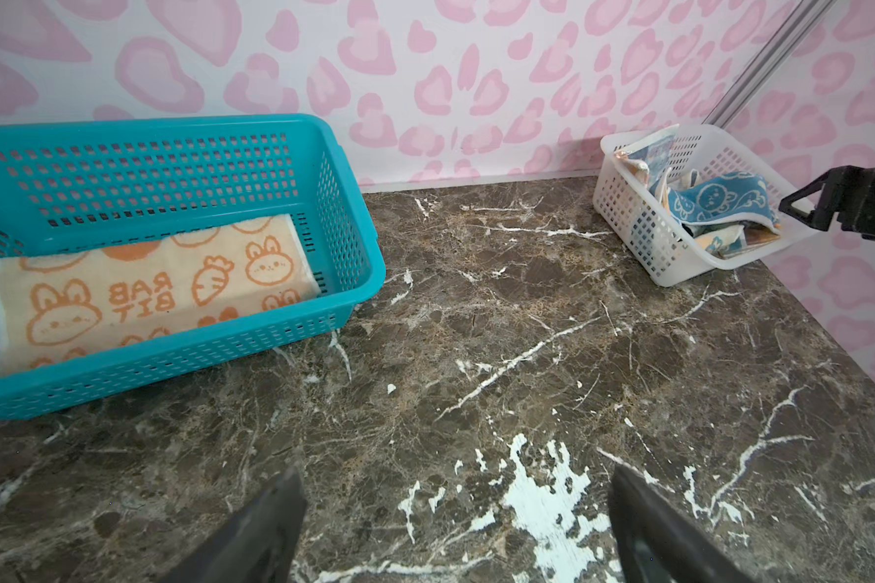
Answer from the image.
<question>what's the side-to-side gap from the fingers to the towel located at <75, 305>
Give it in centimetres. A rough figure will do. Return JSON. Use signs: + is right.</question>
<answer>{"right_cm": -35}</answer>
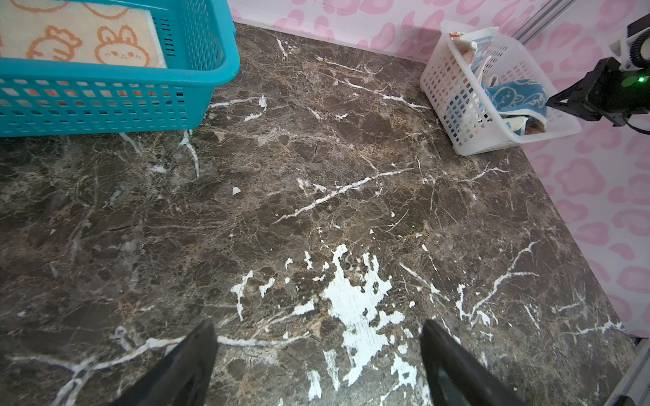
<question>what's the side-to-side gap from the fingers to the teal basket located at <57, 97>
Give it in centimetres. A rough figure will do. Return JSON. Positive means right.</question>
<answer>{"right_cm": -20}</answer>
